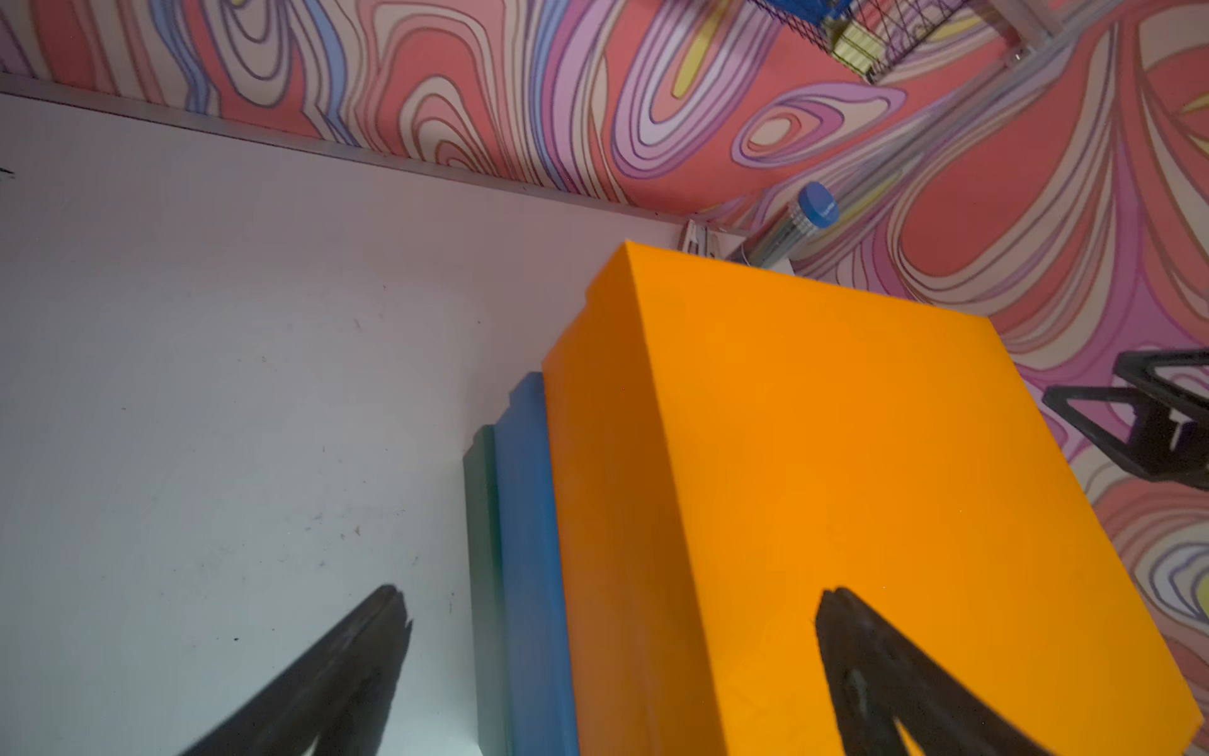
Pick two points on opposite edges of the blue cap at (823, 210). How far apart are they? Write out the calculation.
Physical size ≈ 6.6 cm
Opposite edges: (802, 189), (835, 222)
Size in pixels = sqrt((835 - 802)^2 + (222 - 189)^2) = 47 px
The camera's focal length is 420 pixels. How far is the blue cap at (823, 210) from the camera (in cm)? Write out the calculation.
Distance from the camera = focal length * physical size / size in pixels = 420 * 6.6 / 47 = 59.0 cm
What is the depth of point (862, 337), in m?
0.229
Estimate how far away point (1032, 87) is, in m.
0.616
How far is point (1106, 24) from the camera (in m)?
0.554
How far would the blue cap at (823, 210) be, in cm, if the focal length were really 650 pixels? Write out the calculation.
Distance from the camera = focal length * physical size / size in pixels = 650 * 6.6 / 47 = 91.3 cm
